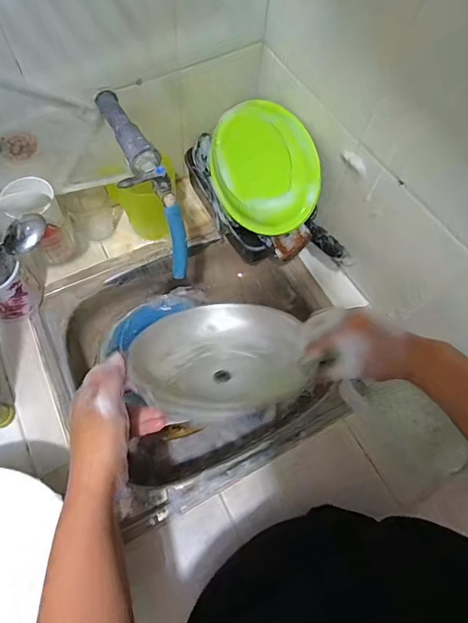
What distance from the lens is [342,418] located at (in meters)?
0.588

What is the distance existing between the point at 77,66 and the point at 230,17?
21.6 centimetres

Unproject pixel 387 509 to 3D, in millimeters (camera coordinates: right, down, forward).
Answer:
(197, 253, 550)

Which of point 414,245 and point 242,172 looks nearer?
point 414,245

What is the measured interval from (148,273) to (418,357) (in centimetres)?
45.3

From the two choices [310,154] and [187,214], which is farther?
[187,214]

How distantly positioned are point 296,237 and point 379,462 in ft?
1.070

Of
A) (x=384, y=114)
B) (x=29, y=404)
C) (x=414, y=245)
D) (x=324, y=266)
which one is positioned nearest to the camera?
(x=384, y=114)

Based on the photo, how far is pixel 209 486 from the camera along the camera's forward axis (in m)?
0.542

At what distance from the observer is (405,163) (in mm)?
457

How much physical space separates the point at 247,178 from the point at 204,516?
457mm

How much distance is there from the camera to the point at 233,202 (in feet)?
1.974

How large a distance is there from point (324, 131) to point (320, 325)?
29.8 cm

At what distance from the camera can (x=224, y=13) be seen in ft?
1.645

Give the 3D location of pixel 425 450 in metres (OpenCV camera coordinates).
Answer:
(0.257, 0.185, 0.568)

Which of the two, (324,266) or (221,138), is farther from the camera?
(324,266)

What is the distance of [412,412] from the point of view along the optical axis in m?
0.580

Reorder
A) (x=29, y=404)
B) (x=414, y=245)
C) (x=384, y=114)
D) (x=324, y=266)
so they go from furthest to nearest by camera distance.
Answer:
(x=324, y=266) > (x=29, y=404) > (x=414, y=245) > (x=384, y=114)

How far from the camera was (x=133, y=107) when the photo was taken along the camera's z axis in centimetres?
54.8

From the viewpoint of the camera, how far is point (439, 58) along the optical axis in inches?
14.18

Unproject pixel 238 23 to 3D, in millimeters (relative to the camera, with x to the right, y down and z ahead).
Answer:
(7, -401, 523)

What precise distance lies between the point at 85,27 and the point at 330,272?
0.492 meters

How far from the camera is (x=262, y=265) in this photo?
0.738 meters
